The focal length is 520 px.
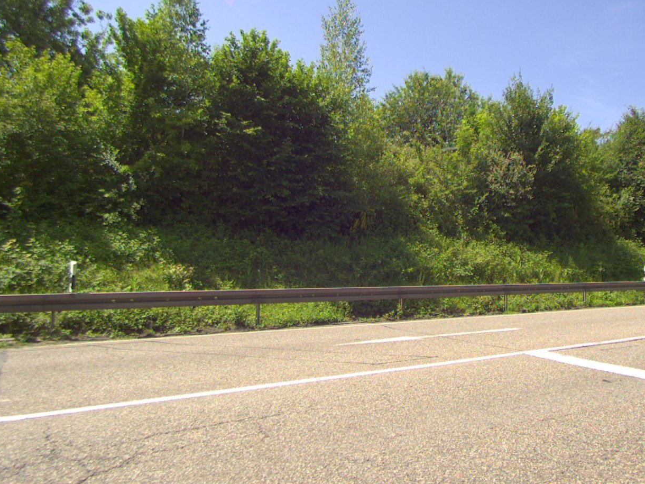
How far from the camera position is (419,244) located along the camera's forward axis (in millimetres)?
17458

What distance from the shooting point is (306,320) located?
12.0 m

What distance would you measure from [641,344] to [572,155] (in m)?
14.5

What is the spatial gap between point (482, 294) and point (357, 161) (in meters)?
6.77

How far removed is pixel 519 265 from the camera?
18.8m

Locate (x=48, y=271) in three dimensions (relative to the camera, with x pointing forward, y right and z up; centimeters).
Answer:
(1137, -583, -60)

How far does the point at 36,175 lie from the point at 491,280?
1387cm

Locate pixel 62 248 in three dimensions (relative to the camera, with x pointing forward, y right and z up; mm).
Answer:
(12098, -5883, -153)

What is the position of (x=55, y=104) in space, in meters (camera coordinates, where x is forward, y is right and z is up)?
(13.54, -6.75, 3.36)

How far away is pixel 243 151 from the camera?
1506cm

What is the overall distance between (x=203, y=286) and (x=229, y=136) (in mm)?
4186

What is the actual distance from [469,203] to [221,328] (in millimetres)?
13919

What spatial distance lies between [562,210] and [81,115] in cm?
1870

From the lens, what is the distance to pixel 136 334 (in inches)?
394

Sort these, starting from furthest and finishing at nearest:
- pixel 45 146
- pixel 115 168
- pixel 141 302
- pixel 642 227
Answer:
pixel 642 227 → pixel 115 168 → pixel 45 146 → pixel 141 302

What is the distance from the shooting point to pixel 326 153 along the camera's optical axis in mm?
15931

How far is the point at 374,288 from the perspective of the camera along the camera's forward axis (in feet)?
42.9

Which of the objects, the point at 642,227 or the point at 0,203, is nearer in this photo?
the point at 0,203

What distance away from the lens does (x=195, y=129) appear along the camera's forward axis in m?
15.2

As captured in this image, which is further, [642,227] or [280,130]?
[642,227]

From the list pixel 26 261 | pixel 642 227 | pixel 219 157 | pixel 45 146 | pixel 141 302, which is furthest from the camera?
pixel 642 227

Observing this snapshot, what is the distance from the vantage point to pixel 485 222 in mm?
21246

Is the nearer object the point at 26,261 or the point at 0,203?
the point at 26,261
